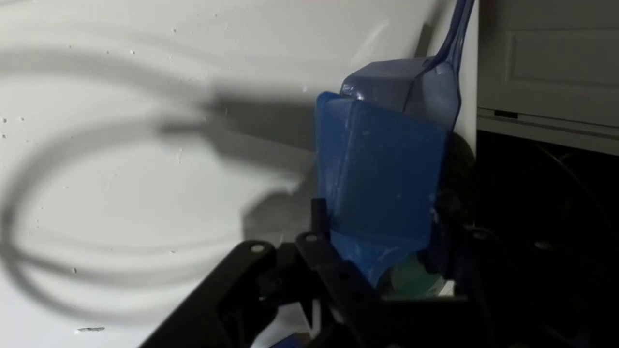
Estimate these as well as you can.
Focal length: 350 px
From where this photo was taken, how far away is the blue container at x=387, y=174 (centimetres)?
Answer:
14.7 centimetres
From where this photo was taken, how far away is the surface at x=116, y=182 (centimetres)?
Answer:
18.7 centimetres
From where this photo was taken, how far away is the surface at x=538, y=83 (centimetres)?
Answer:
151.2 centimetres
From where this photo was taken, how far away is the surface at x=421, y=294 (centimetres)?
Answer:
38.1 centimetres
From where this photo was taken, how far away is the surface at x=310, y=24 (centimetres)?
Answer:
23.4 centimetres
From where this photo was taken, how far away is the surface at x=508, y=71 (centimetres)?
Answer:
157.0 centimetres
